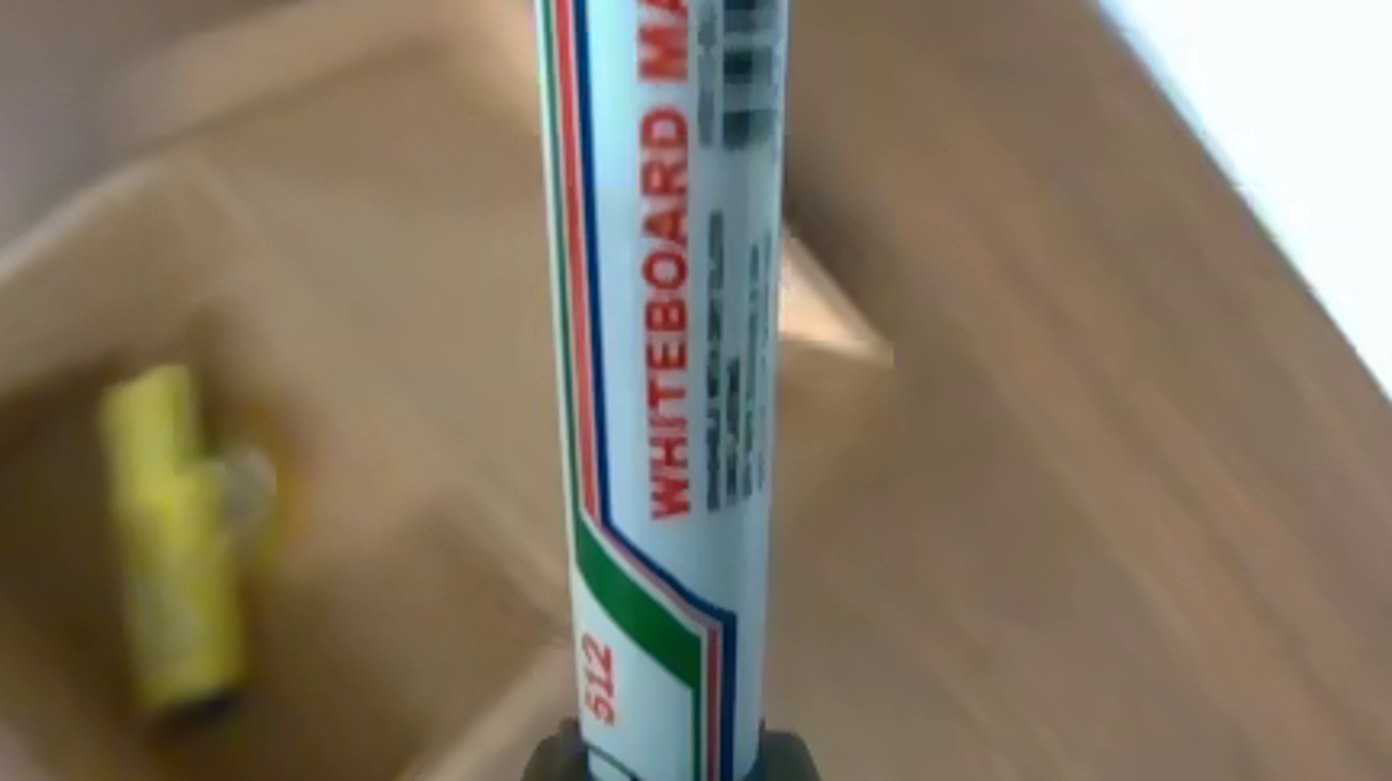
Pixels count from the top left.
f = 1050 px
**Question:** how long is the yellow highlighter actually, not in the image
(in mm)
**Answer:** 120 mm

